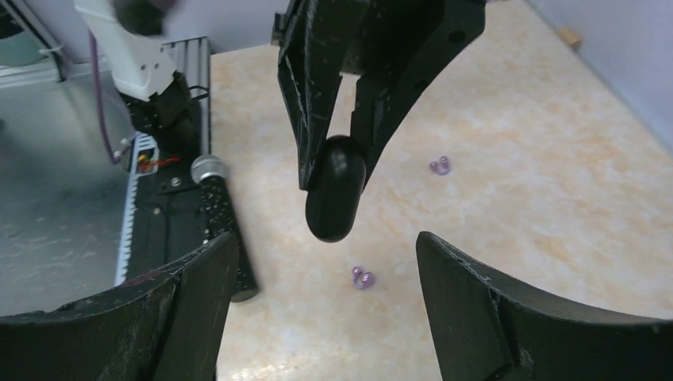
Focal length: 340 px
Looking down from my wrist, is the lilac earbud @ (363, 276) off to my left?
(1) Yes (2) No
(2)
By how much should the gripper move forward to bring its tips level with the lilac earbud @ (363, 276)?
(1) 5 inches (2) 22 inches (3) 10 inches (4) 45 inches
(1)
